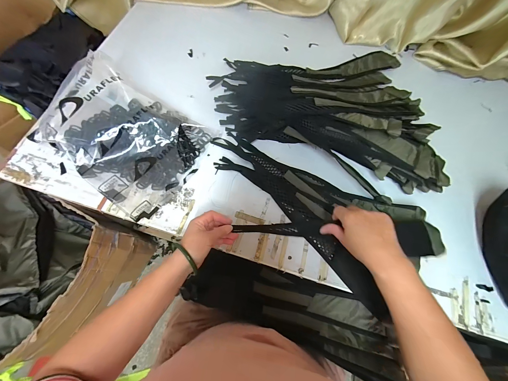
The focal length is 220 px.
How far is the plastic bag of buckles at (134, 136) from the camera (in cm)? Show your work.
Opposite edges: (57, 93), (185, 184)
Real size ≈ 36.0 cm
Apparent size = √((185 - 57)² + (184 - 93)²) = 157 px
Depth = focal length × real size / apparent size = 220 × 36.0 / 157 = 50.4 cm
